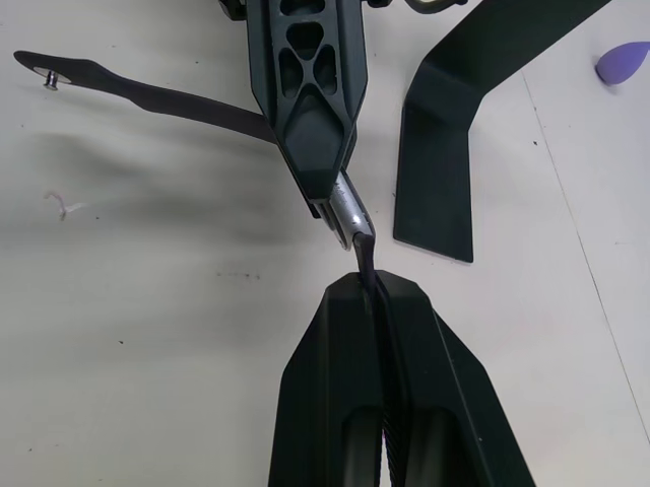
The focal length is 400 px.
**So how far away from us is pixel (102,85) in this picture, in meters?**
Looks like 0.137 meters.

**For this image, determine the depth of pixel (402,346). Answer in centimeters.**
About 6.7 centimeters from the camera.

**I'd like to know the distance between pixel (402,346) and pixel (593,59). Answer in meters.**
Somewhere around 0.474 meters.

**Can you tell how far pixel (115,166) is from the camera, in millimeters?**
151 millimeters.

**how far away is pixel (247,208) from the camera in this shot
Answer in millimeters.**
It's 170 millimeters away.

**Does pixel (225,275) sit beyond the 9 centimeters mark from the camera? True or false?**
true

